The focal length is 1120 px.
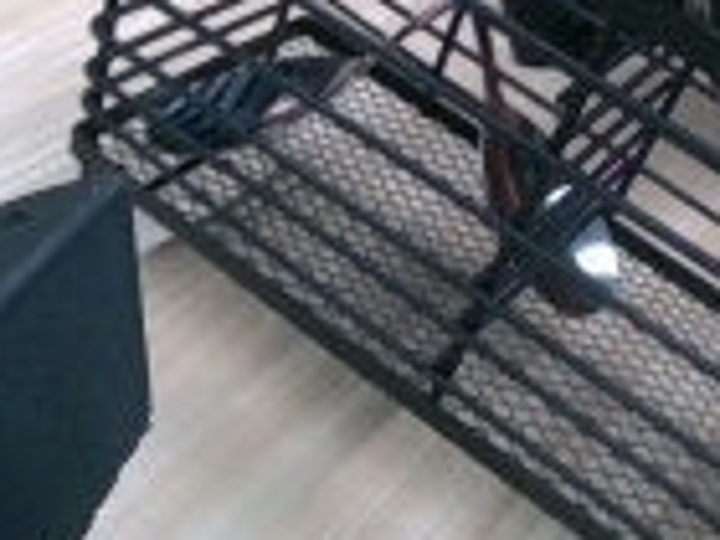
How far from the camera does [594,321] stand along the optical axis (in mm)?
278

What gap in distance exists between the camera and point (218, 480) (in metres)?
0.234

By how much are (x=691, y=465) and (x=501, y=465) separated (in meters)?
0.064

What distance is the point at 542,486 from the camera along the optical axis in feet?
0.684

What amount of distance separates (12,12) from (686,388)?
0.690 feet

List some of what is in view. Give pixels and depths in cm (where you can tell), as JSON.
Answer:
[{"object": "spoon", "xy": [578, 249], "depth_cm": 24.6}, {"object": "basket", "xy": [398, 234]}]

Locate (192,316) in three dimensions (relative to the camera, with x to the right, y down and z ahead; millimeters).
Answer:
(-36, 10, 261)

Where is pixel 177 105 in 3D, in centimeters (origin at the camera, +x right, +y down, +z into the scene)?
(-4.0, -3.7, 25.5)

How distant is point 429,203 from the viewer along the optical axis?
0.294m

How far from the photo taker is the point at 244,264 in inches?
9.09

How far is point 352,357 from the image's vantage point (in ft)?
0.730

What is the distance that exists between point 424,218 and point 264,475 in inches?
3.32

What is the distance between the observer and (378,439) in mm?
249

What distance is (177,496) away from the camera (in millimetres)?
230
